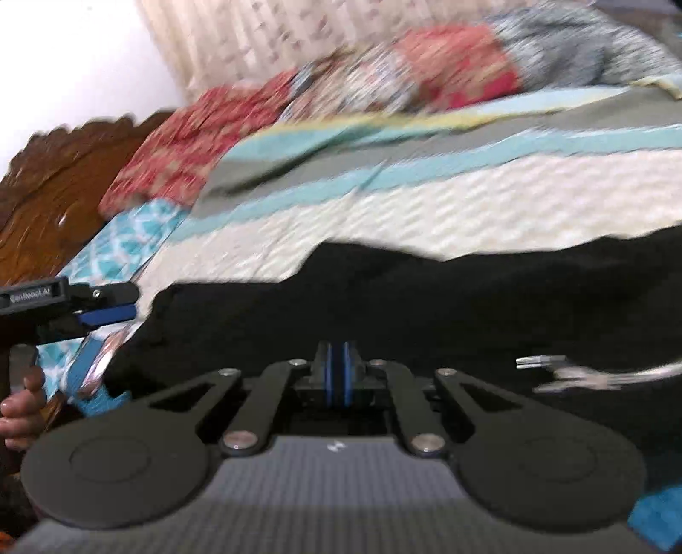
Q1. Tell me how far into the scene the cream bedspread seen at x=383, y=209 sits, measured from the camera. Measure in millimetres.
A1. Its depth is about 418 millimetres.

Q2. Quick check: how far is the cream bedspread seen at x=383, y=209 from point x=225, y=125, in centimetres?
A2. Just about 83.5 centimetres.

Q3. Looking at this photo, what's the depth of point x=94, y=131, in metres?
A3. Estimated at 0.876 metres.

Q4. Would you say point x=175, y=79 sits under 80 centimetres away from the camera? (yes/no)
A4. no

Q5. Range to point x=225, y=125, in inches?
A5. Maybe 38.3 inches.

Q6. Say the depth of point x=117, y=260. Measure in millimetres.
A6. Estimated at 659 millimetres.

